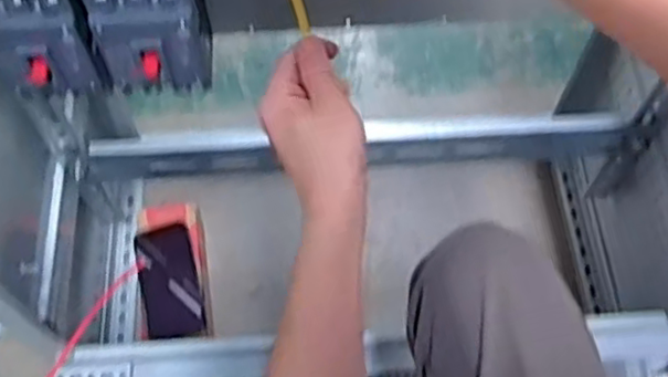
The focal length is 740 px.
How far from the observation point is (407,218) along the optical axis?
1109mm

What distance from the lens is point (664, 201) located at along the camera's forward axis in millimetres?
830

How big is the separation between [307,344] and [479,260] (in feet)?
0.55

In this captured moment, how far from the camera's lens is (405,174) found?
1.14 meters

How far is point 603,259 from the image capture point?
40.07 inches

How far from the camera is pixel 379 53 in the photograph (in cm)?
120.4

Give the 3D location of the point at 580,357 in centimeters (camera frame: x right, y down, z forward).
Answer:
(18.5, 12.7, 56.1)

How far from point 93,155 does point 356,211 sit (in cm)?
41.9

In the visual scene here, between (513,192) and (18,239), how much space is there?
26.21 inches

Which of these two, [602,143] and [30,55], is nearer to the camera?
[30,55]

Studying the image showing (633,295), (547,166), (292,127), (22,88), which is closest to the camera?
(292,127)

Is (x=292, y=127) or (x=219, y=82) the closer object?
(x=292, y=127)

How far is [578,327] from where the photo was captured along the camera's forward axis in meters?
0.57

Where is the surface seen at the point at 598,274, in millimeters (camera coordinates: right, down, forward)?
(362, 118, 1021)

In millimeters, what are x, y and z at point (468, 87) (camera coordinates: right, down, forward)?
(212, -159, 1168)

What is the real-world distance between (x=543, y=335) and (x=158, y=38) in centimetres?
35.7

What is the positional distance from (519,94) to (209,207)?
1.645ft

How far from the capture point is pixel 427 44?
120.2 cm

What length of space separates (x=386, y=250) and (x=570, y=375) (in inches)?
21.83

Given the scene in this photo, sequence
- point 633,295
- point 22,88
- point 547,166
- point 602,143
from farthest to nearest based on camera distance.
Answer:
point 547,166
point 633,295
point 602,143
point 22,88

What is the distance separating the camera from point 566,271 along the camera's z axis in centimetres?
103.3

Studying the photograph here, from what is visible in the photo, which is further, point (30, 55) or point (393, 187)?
point (393, 187)

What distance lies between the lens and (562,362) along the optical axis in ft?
1.80
